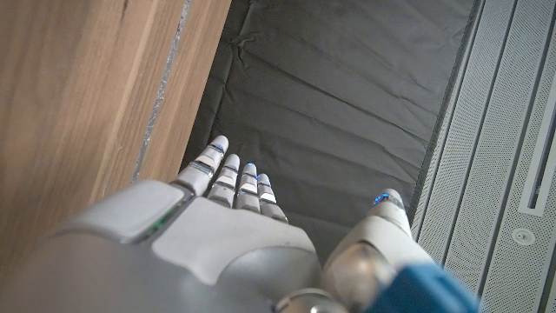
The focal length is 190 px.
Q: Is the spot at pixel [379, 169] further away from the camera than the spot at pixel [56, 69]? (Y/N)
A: Y
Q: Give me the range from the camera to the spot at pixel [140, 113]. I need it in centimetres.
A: That's 25.7 centimetres.
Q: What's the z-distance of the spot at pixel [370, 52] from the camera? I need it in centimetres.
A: The camera is 65.7 centimetres from the spot at pixel [370, 52].
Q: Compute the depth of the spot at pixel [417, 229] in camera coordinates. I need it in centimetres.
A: The camera is 143.9 centimetres from the spot at pixel [417, 229].
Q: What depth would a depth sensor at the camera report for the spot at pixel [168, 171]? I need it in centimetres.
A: 44.9 centimetres from the camera.
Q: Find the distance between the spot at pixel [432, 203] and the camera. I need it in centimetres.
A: Approximately 139.7 centimetres.
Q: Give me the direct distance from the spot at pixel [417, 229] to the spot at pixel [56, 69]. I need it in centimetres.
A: approx 182.2 centimetres
